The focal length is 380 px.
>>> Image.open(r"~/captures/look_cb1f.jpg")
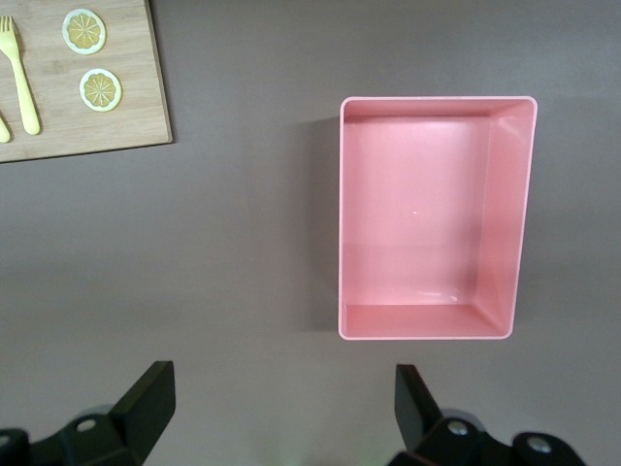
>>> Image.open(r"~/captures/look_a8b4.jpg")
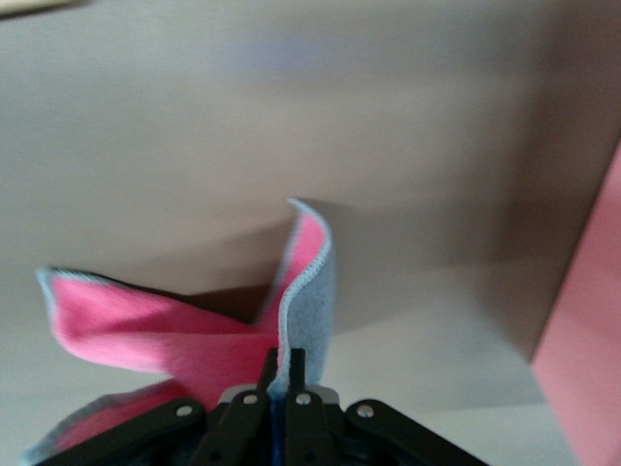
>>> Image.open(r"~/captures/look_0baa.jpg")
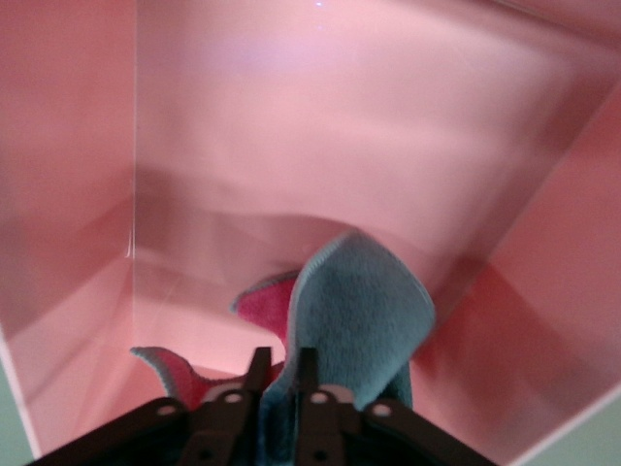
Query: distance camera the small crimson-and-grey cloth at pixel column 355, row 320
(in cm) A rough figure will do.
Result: ~19 centimetres
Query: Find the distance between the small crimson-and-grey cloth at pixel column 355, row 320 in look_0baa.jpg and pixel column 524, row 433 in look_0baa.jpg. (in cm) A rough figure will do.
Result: ~10 centimetres
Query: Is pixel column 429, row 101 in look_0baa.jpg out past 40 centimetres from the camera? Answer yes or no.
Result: no
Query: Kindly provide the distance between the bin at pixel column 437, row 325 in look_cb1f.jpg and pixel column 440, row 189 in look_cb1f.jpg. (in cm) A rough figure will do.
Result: ~20 centimetres
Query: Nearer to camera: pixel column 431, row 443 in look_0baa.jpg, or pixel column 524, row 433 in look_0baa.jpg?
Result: pixel column 431, row 443 in look_0baa.jpg
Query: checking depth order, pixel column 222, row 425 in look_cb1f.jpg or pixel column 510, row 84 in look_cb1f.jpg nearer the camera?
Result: pixel column 510, row 84 in look_cb1f.jpg
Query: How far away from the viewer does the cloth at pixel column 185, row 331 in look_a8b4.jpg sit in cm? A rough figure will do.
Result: ~23 centimetres
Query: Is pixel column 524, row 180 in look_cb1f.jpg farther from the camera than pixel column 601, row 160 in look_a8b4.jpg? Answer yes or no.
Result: yes
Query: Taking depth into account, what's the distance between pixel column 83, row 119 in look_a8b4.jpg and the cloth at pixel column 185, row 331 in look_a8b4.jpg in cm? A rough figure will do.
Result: ~13 centimetres
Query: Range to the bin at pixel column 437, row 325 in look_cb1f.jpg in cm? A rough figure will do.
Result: ~55 centimetres
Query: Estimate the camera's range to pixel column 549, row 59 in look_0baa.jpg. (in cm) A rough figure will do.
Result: ~17 centimetres
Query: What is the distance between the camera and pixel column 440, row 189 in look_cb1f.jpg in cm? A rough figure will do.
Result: ~57 centimetres
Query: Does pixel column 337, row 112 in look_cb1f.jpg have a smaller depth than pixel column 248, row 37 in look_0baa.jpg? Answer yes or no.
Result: no
